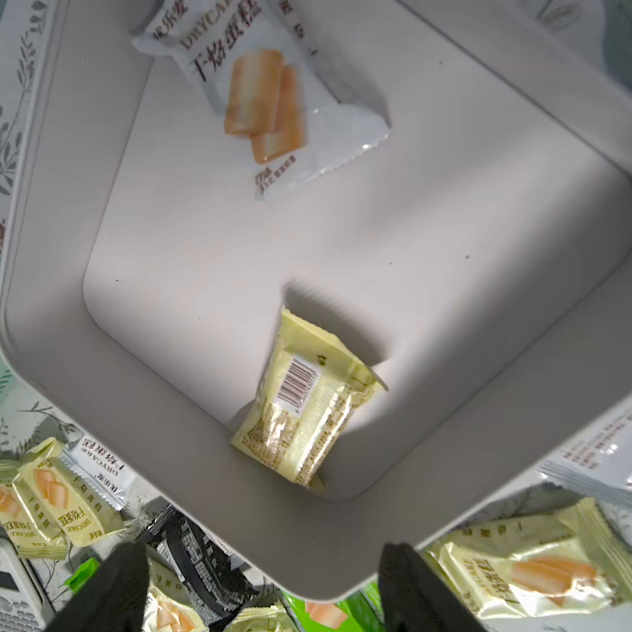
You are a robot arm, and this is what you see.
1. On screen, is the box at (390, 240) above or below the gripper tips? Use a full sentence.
In the picture, the box at (390, 240) is above the gripper tips.
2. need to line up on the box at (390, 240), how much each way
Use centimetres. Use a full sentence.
Depth aside, aligning with the box at (390, 240) needs a move of 4.7cm to the right and 5.2cm up.
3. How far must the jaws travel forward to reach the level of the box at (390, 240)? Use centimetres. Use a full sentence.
The fingertips would draw level with the box at (390, 240) after a forward move of 9.1cm.
